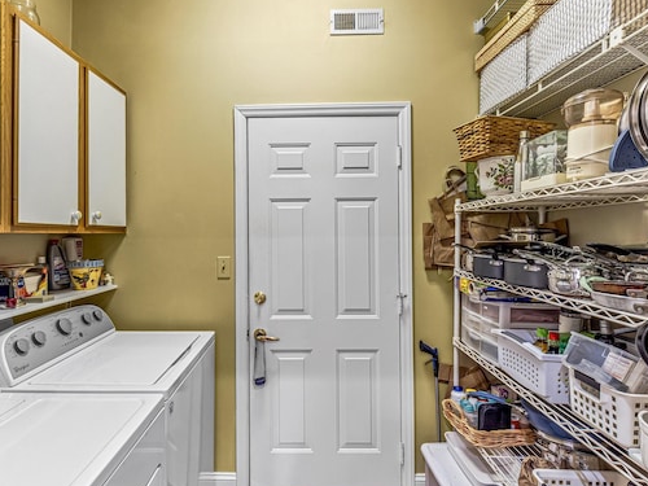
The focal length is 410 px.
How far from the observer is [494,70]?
6.63ft

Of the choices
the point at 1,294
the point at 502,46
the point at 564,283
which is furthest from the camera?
the point at 502,46

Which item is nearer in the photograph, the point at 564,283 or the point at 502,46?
the point at 564,283

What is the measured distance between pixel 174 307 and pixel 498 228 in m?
1.75

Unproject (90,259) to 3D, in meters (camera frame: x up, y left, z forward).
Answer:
(-0.09, 1.28, 2.19)

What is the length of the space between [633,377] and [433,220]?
128 cm

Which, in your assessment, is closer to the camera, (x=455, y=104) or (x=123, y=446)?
(x=123, y=446)

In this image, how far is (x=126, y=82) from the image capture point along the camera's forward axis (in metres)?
2.22

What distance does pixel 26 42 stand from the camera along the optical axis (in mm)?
1414

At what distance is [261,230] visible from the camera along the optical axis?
2215 mm

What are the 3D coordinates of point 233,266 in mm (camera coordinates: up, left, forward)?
(-129, 494, 2219)

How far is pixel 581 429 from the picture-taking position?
116cm

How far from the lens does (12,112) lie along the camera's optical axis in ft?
4.41

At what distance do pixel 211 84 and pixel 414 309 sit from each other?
5.37 ft

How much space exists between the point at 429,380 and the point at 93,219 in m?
1.88

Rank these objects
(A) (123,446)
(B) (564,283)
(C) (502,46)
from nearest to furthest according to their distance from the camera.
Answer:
1. (A) (123,446)
2. (B) (564,283)
3. (C) (502,46)

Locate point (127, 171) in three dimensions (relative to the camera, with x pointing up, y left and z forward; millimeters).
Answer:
(390, 1080, 2226)

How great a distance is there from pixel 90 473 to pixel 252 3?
2256 millimetres

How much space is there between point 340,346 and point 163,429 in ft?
3.56

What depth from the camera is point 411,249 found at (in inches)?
87.1

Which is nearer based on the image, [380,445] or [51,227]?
[51,227]

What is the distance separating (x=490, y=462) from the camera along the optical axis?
166cm

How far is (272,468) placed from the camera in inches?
86.0
